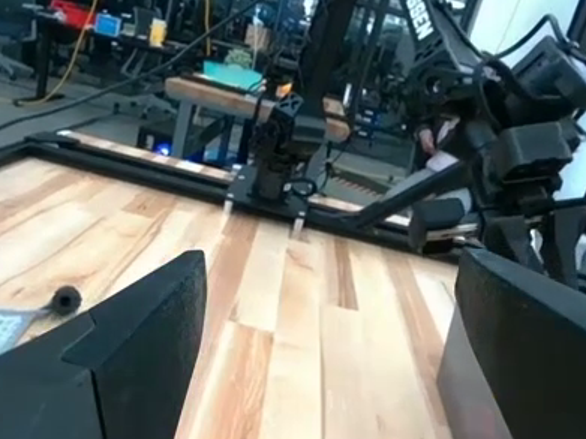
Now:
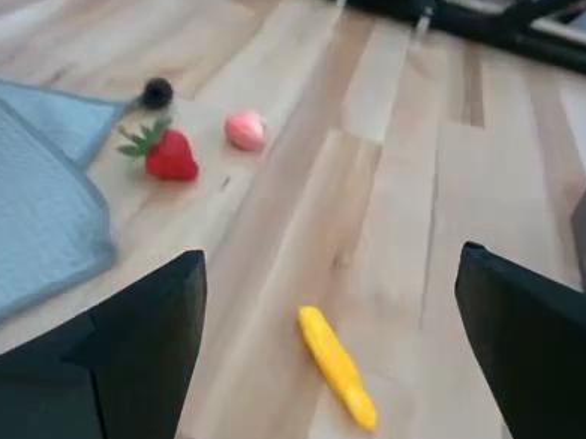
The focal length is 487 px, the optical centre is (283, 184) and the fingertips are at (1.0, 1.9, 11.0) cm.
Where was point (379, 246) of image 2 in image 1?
[279, 428]
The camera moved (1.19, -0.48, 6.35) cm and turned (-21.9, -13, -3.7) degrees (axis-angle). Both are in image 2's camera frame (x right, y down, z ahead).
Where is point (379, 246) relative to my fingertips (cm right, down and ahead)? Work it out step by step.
Same point in image 1: (279, 428)
Lens distortion: small, but the parallax is too slight for a reliable depth
Depth ≈ 31.5 cm
Right of the camera = (x - centre x) × depth / focal length = (379 - 283) × 31.5 / 487 = 6.2 cm
Down from the camera = (y - centre y) × depth / focal length = (246 - 184) × 31.5 / 487 = 4.0 cm
Offset = (right, down, depth) - fingertips = (6.2, 4.0, 31.5) - (1.0, 1.9, 11.0) = (5.2, 2.1, 20.5) cm
Between the fingers? no
